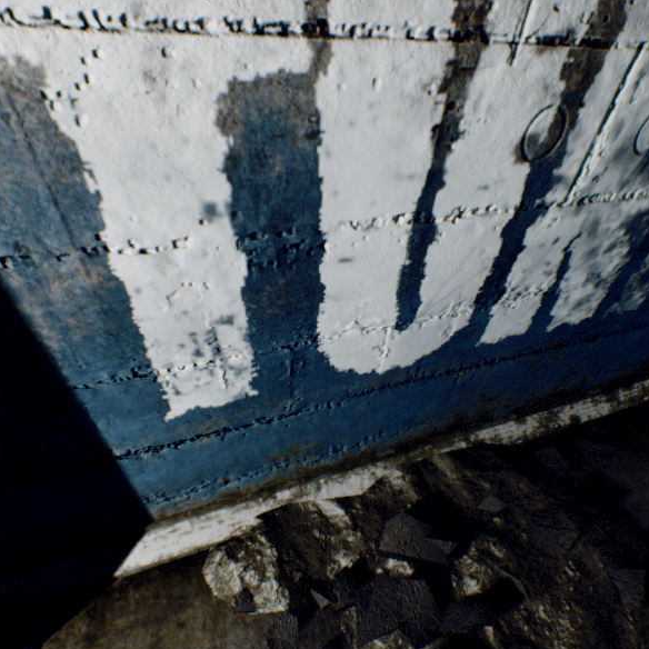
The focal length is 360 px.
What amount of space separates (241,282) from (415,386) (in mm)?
811

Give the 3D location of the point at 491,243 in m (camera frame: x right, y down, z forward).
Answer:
(0.47, -0.22, 1.02)

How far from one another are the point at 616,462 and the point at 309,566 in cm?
161

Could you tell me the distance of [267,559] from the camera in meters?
1.29

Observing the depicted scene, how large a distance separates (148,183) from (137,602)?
1.45 metres

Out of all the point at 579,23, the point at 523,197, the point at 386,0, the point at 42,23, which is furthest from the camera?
the point at 523,197

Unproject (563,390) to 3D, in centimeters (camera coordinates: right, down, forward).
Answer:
(122, 34, 183)

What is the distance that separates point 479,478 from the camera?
161 cm

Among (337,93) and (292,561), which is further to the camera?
(292,561)

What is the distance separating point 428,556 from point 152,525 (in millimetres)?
1035

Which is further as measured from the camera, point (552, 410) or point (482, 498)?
point (552, 410)

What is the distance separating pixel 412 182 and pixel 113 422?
0.98 m

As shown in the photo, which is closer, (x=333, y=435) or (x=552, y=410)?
(x=333, y=435)

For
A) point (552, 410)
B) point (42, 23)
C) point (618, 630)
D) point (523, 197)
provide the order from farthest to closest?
point (552, 410)
point (618, 630)
point (523, 197)
point (42, 23)

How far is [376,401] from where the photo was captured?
4.31 feet

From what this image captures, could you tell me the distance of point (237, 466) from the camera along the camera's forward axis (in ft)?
4.17

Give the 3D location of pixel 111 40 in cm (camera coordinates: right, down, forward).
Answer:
(-30, -40, 51)

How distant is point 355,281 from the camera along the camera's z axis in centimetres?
93

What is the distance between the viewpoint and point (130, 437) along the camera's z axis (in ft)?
3.29

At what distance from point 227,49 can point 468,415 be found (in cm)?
159

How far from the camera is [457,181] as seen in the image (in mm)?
854

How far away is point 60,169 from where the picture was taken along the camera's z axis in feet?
1.90

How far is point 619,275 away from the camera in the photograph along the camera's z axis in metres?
1.34
